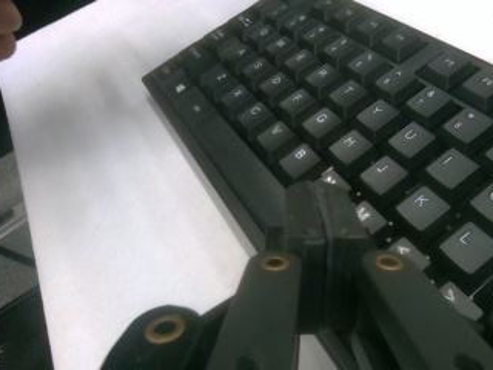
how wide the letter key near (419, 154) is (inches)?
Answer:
0.7 inches
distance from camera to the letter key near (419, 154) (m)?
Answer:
0.126 metres
